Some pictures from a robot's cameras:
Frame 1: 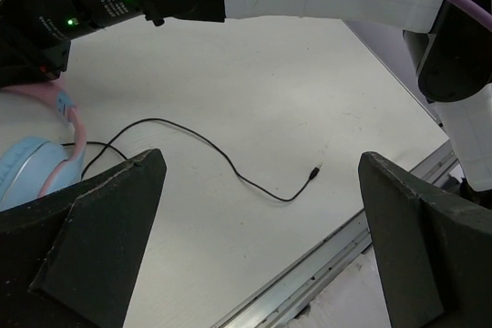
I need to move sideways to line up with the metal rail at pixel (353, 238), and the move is 111 millimetres to the right.
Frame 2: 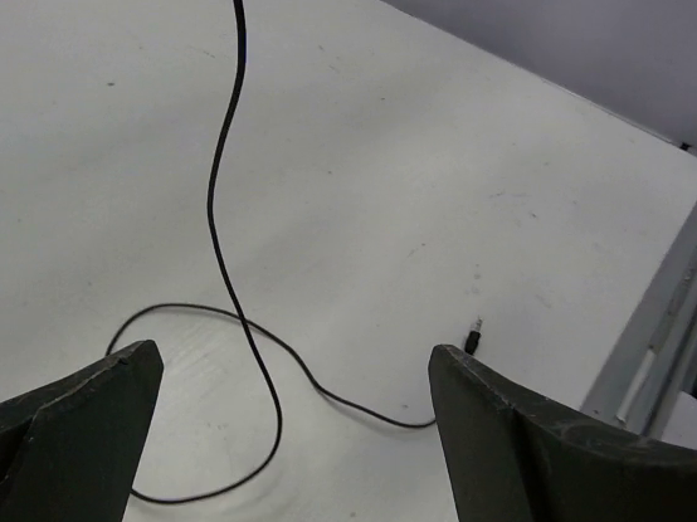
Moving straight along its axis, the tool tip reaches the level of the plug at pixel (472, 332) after 115 millimetres.
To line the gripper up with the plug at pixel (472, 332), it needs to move 115 millimetres to the right.
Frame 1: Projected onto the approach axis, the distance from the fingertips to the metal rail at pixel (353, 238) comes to 96 millimetres.
